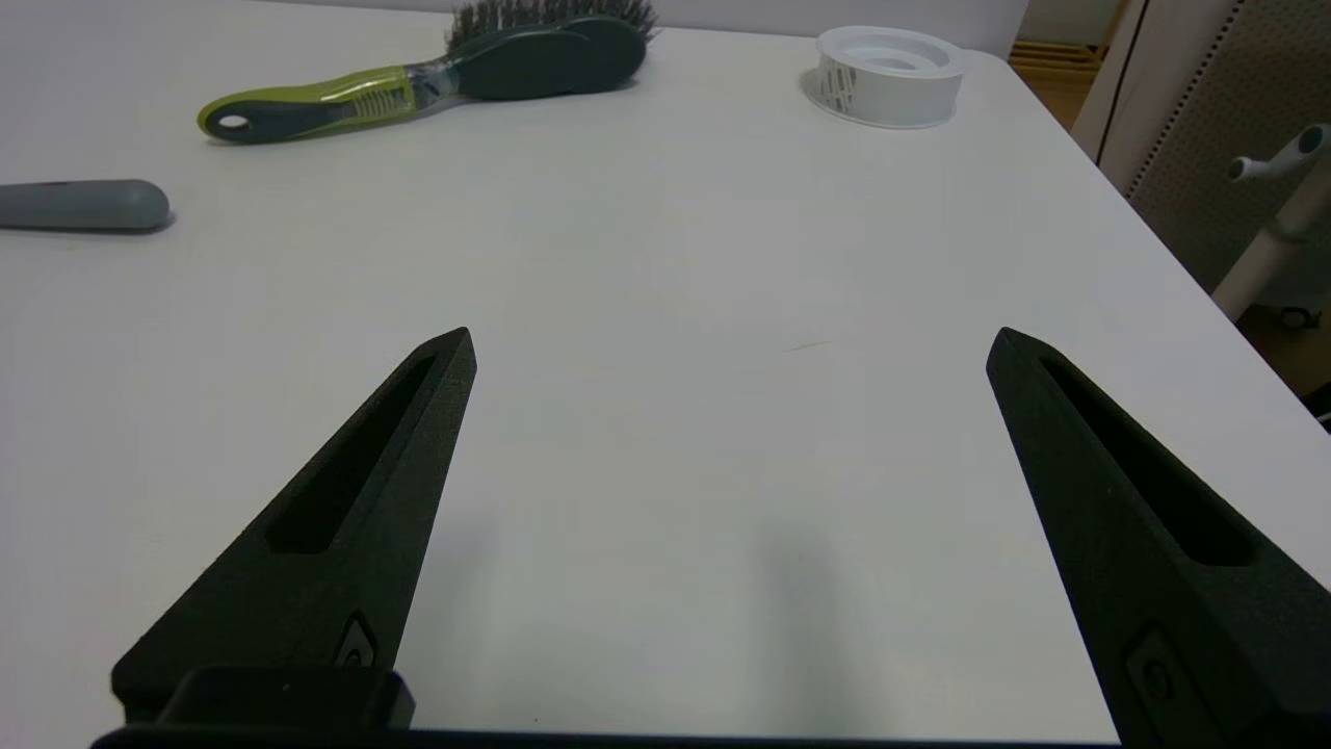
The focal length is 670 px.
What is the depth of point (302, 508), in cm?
8.5
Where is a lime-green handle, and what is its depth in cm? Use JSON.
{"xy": [261, 115], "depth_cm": 35.6}
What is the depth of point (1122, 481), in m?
0.09
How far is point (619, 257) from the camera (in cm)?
31.0
